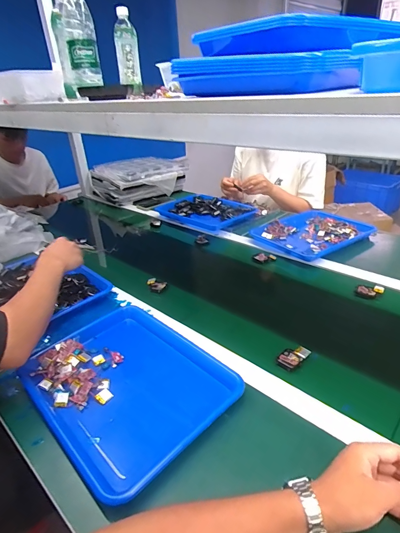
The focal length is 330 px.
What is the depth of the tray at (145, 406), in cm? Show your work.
Opposite edges: (96, 499), (233, 371)
Actual size ≈ 31.8 cm
Size in pixels = sqrt((233 - 96)^2 + (499 - 371)^2) = 187 px
Depth = focal length * actual size / size in pixels = 330 * 31.8 / 187 = 56.1 cm
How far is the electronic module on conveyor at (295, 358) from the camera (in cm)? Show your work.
Opposite edges: (302, 346), (282, 367)
Actual size ≈ 5.1 cm
Size in pixels = sqrt((302 - 282)^2 + (367 - 346)^2) = 29 px
Depth = focal length * actual size / size in pixels = 330 * 5.1 / 29 = 58.0 cm
